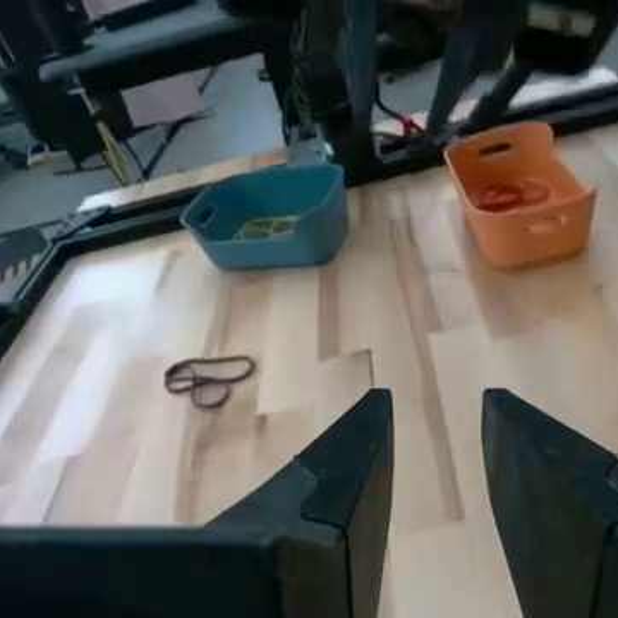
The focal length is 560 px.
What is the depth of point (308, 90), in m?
0.569
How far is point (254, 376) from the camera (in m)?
0.430
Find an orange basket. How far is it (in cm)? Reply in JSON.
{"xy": [495, 157], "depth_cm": 54.7}
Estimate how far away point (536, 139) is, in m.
0.532
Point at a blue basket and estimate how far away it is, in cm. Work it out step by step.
Pixel: (266, 220)
Endpoints: (182, 223), (345, 212)
Span in the image = √((345 - 182)² + (223 - 212)²) = 163 px
Actual span ≈ 16.2 cm
Depth = focal length × actual span / span in the image = 560 × 16.2 / 163 = 55.7 cm
